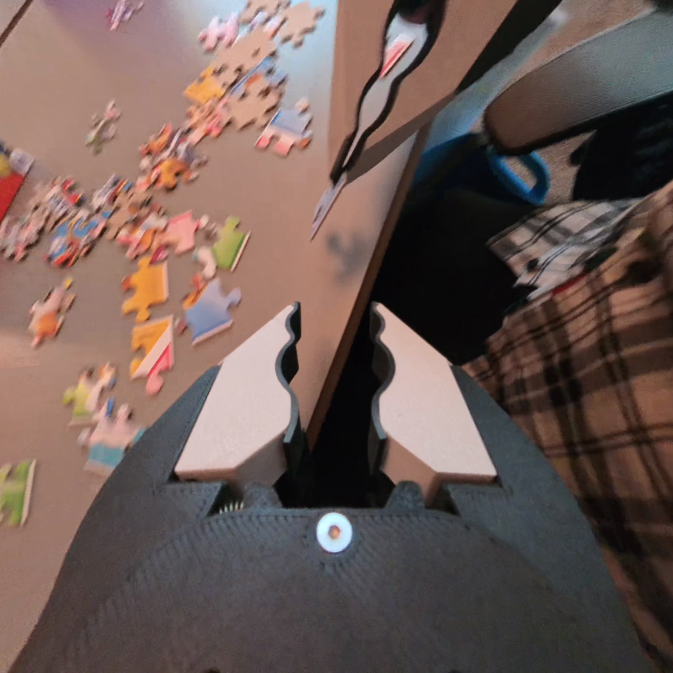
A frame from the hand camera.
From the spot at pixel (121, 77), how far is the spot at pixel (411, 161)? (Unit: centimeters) 33
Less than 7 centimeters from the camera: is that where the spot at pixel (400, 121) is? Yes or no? no
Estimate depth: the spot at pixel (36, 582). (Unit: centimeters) 18
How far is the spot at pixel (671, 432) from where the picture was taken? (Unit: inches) 5
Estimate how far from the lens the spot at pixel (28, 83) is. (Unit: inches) 13
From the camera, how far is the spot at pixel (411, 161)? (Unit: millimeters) 199
